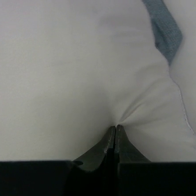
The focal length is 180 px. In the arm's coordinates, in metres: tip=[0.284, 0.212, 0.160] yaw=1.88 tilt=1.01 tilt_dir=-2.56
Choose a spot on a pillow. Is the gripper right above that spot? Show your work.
Pillow: pixel (59, 66)
Where the gripper would land: (153, 126)
Error right in the image ~ -0.104 m
Error up in the image ~ 0.082 m
Image right, in the arm's axes = (cos(yaw), sin(yaw)) = (cos(1.88), sin(1.88)) = (-0.304, 0.953)
Image up, in the arm's axes = (-sin(yaw), cos(yaw)) = (-0.953, -0.304)
Move = error right * image right + error up * image up = -0.104 * (-0.304, 0.953) + 0.082 * (-0.953, -0.304) = (-0.047, -0.124) m
Goal = tip + move = (0.284, 0.212) + (-0.047, -0.124) = (0.237, 0.088) m
Distance to move = sqrt((-0.047)**2 + (-0.124)**2) = 0.133 m
Lined up (within 0.02 m)? 0.133 >= 0.02, so no
